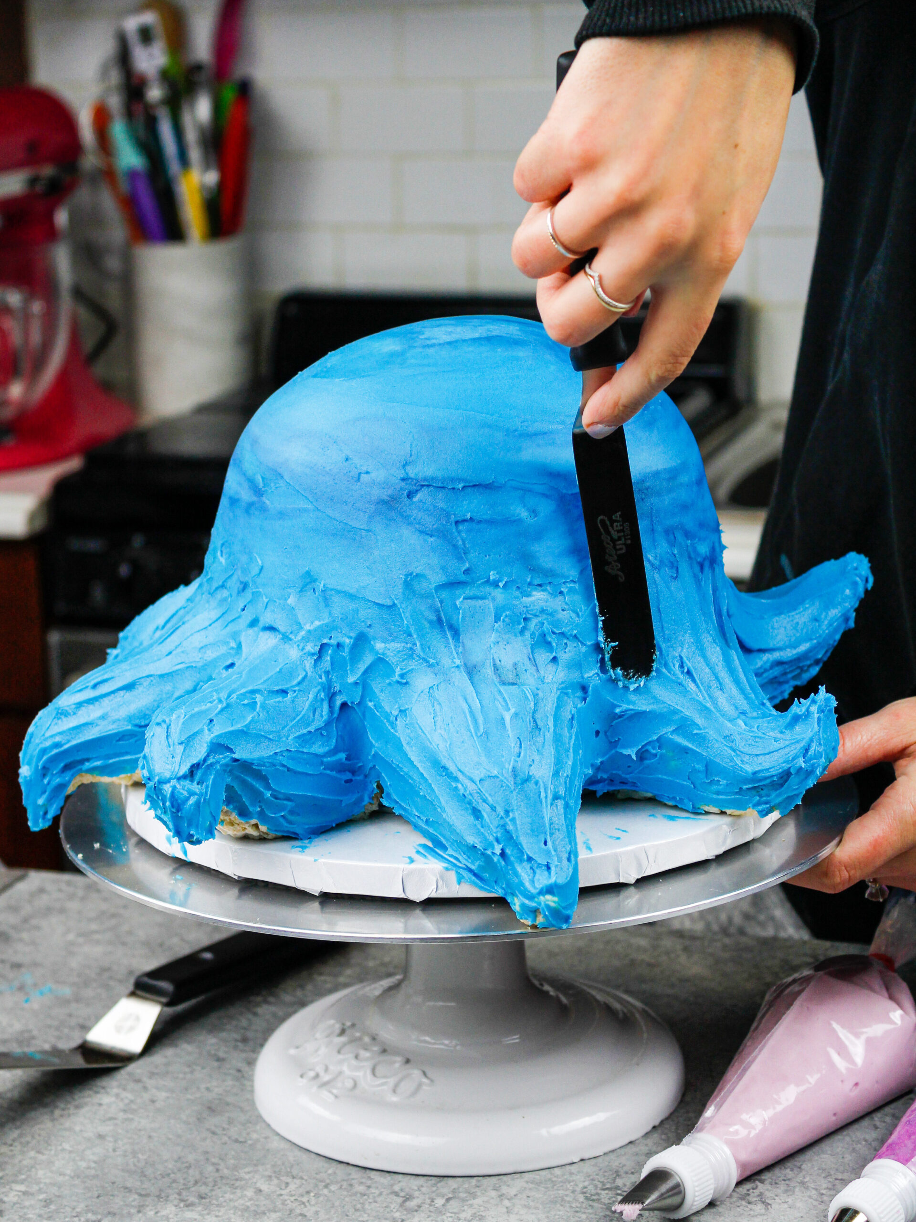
> Please determine how far apart the blue frosted cake at <448, 629> and the metal cake stand plate at <452, 1000> are. (Unit: mm) Just the number.
158
> What's the depth to the metal cake stand plate at <452, 1000>, in mm? Just the number.
876
> Can you tell if the blue frosted cake at <448, 629> is more than 1000 mm away from the camera? Write 1 for yes and 0 for no.
0
> Roughly how far is point <810, 1000> from point <289, 675> in the actual scene, in mm? Just the number.
238
> Can you tell how far point <914, 89> is from the camera, in mm? Just the number.
1006
> What's the range from the camera to point <289, 675>, in mm? Just the number.
810
> What's the range from the camera to point <810, 1000>, in mm? Just the number.
854
